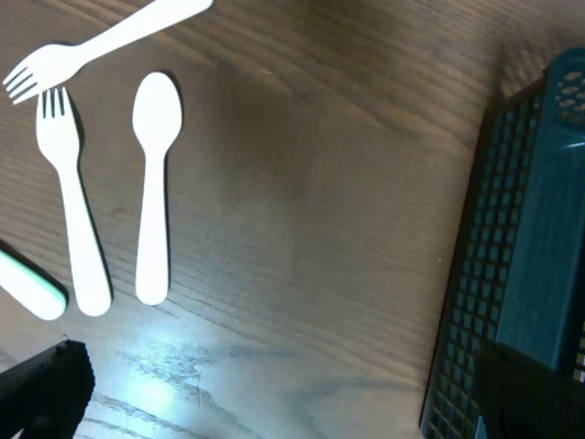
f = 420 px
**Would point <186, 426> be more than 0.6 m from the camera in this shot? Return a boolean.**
false

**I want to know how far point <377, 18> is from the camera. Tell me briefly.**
Around 0.319 m.

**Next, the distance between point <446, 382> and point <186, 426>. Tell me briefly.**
Somewhere around 0.190 m.

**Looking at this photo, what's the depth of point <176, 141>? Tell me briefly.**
Approximately 0.297 m.

